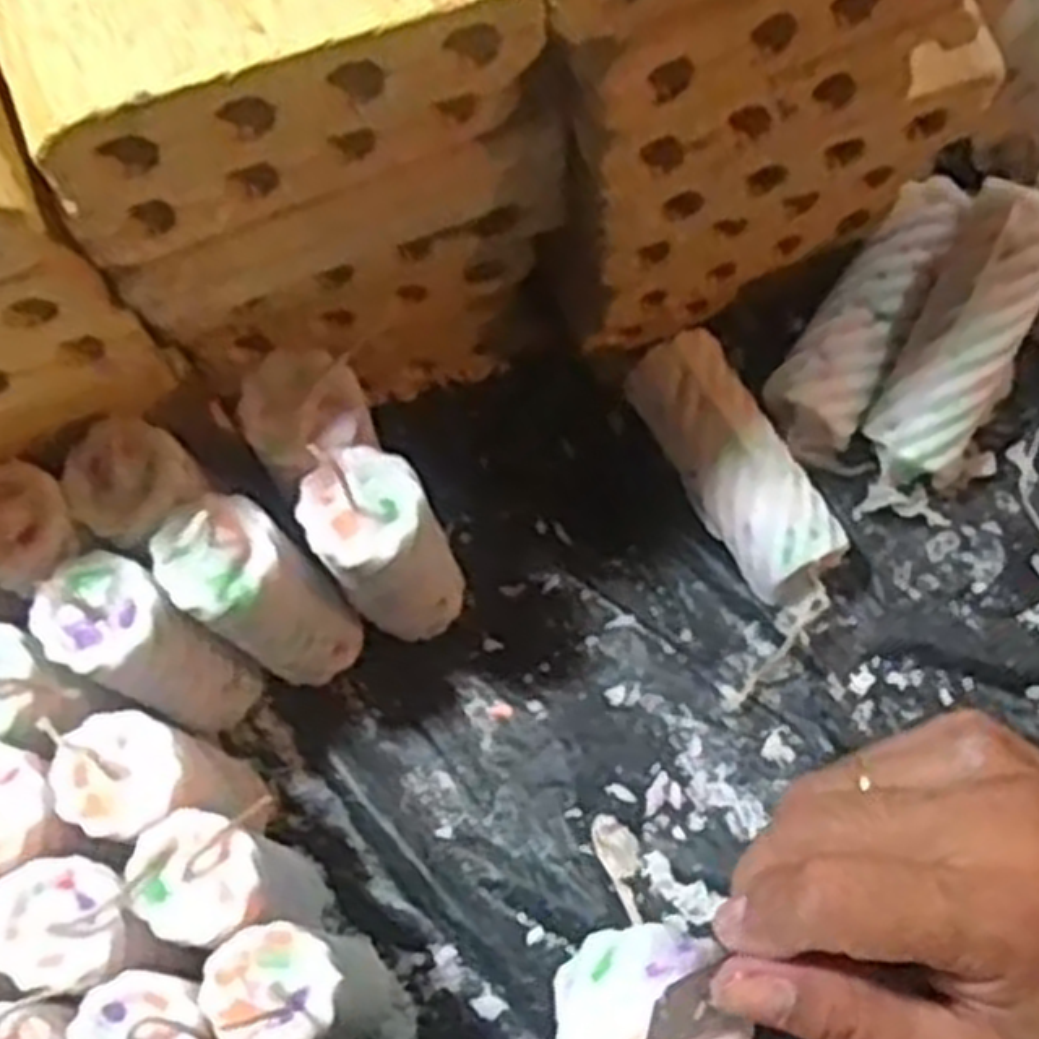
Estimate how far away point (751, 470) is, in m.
0.63
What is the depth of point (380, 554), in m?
0.58
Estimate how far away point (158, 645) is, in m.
0.56
